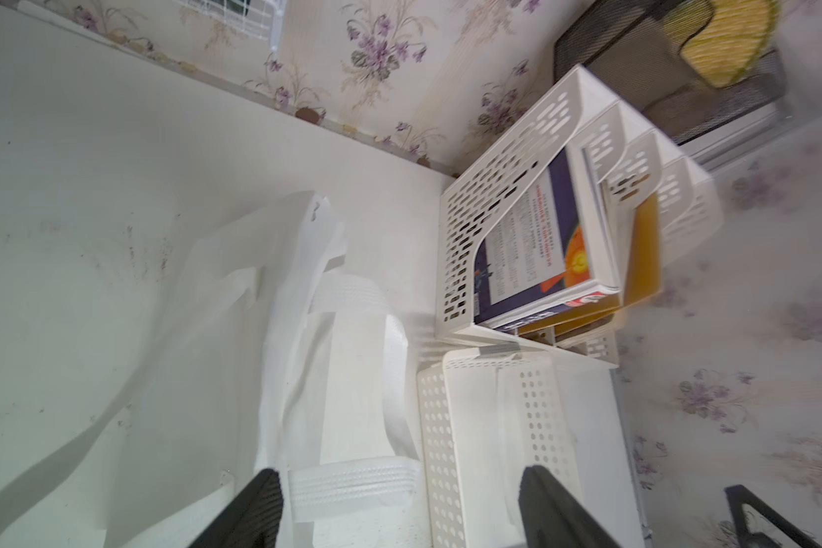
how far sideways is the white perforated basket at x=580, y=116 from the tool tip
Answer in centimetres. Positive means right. 19.4
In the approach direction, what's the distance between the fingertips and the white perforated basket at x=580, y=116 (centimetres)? 34.7
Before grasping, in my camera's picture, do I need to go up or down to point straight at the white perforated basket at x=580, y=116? up
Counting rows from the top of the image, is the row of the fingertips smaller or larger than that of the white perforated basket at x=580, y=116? larger
